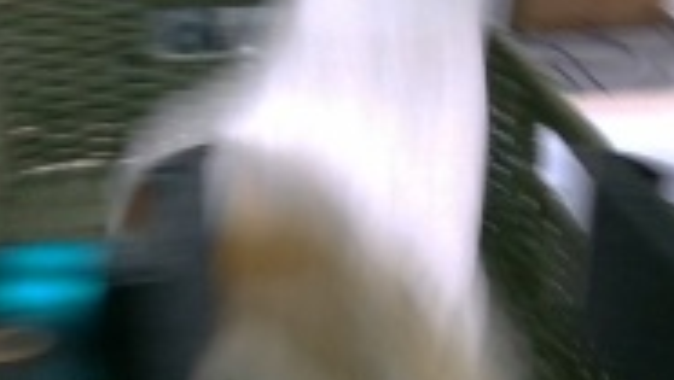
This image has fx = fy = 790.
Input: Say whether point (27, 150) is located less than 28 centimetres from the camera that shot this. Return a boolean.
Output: False
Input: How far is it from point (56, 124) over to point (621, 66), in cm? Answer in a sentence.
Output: It's about 212.9 centimetres.
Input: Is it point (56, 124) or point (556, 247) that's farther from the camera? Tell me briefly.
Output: Point (56, 124).
